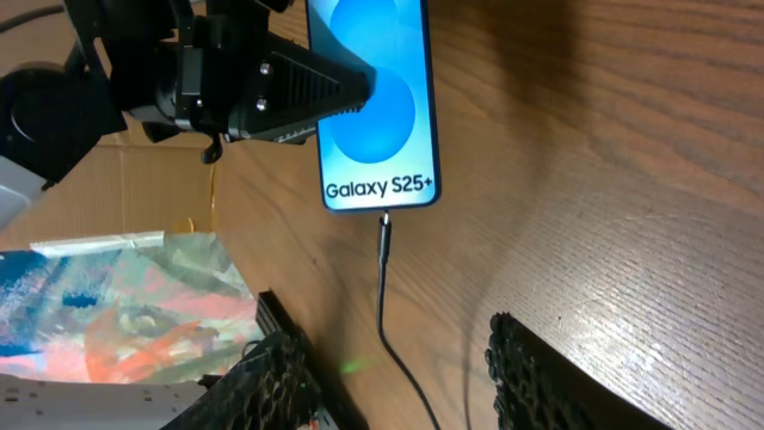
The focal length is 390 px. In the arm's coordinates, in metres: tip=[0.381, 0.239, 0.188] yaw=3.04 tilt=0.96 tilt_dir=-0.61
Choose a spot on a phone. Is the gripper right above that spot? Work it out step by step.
Phone: pixel (370, 34)
Going straight down, the gripper lands at: (649, 273)
Gap right in the picture: about -0.100 m
Gap up in the picture: about 0.134 m
Picture right, in the arm's axes = (cos(yaw), sin(yaw)) = (cos(3.04), sin(3.04)) = (-0.995, 0.101)
Picture up, in the arm's axes = (-sin(yaw), cos(yaw)) = (-0.101, -0.995)
Move = gap right * picture right + gap up * picture up = -0.100 * (-0.995, 0.101) + 0.134 * (-0.101, -0.995) = (0.086, -0.143) m
New position = tip + move = (0.381, 0.239) + (0.086, -0.143) = (0.467, 0.096) m
Distance to move = sqrt(0.086^2 + (-0.143)^2) = 0.167 m
Lined up (within 0.02 m)? 0.167 >= 0.02, so no
